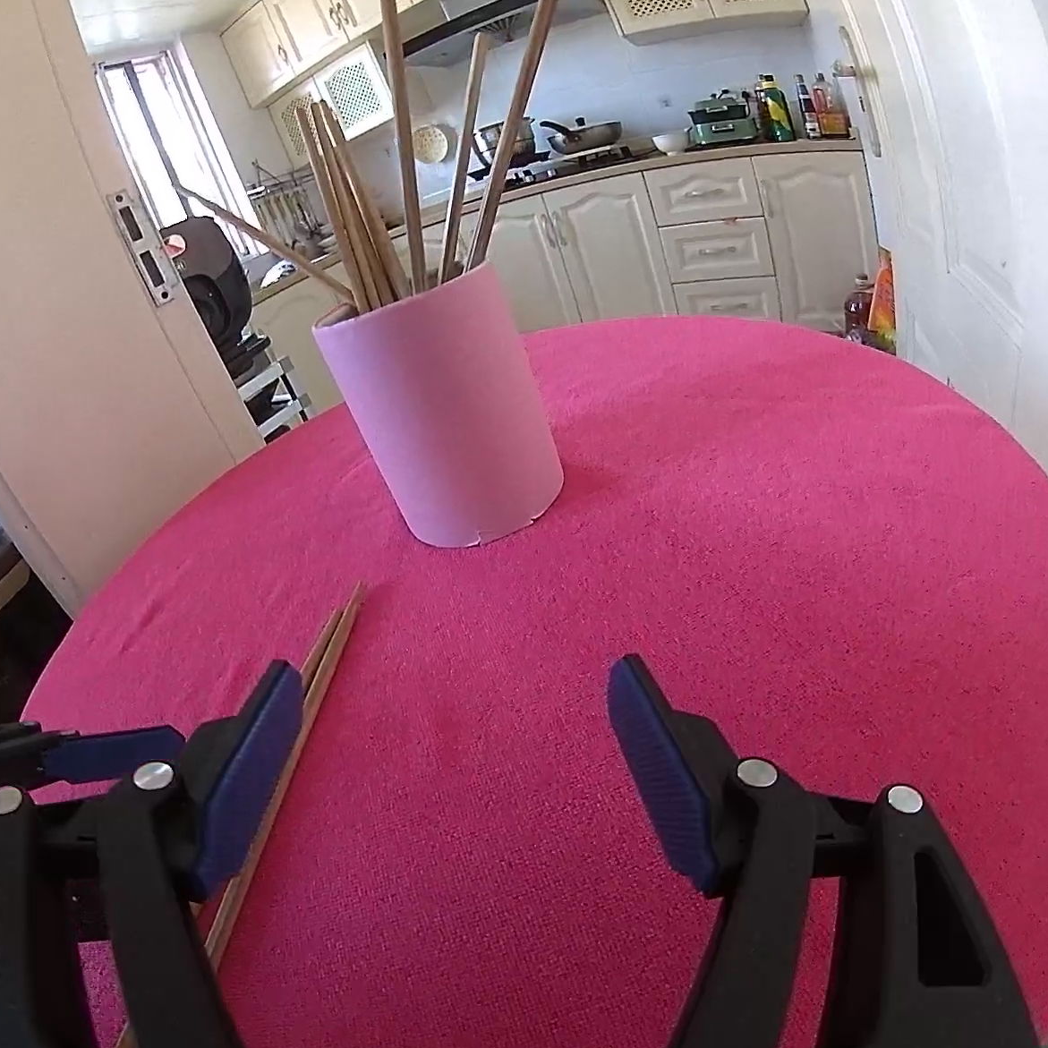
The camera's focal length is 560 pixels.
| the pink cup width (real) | 7.3 cm |
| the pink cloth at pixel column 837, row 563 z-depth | 15.0 cm |
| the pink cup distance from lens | 19.8 cm |
